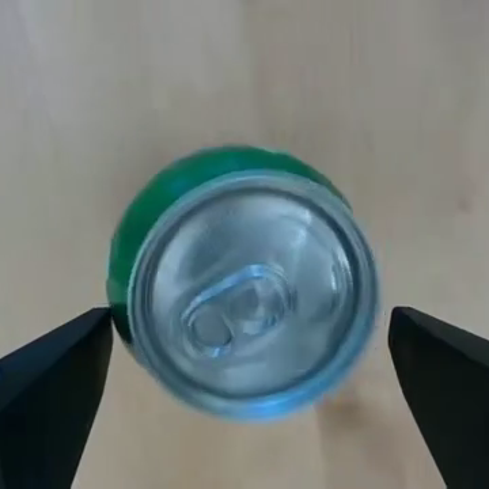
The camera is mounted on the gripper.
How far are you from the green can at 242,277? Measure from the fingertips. 1.6 centimetres
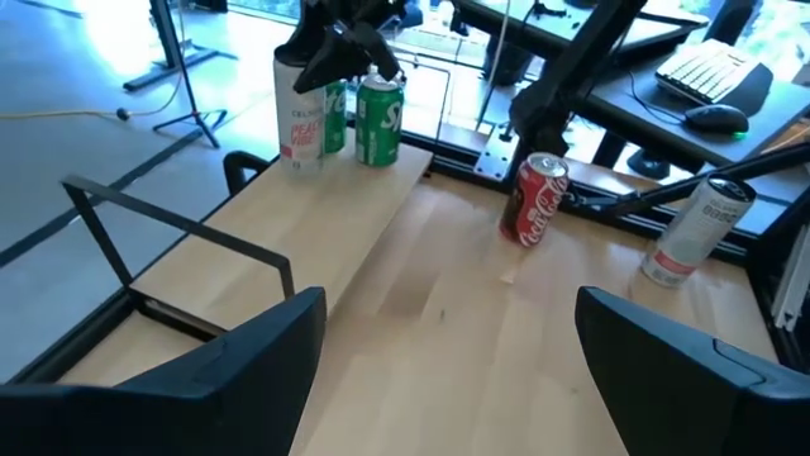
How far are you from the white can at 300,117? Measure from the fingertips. 43.9 centimetres
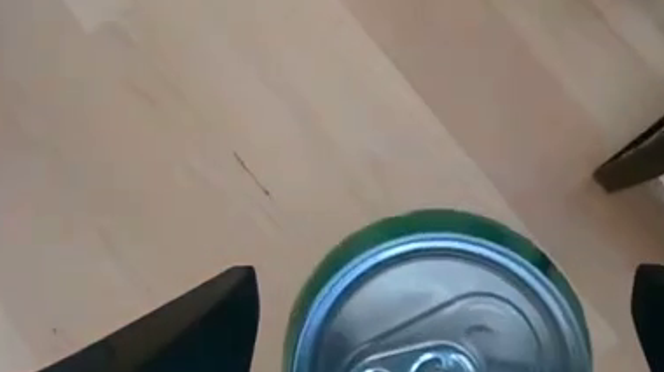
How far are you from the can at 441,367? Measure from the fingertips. 1.4 centimetres
